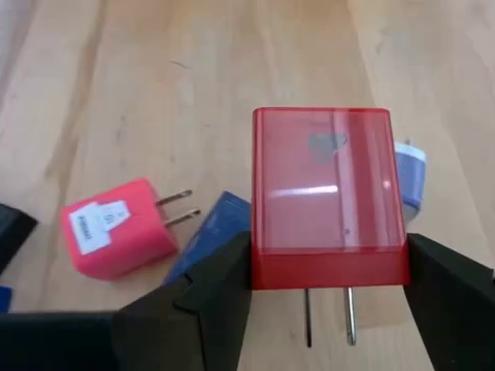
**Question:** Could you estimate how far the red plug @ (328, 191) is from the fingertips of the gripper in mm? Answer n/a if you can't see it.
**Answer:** 21

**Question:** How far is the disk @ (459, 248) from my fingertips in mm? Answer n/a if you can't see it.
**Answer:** n/a

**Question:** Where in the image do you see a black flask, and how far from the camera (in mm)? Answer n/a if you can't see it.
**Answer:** n/a

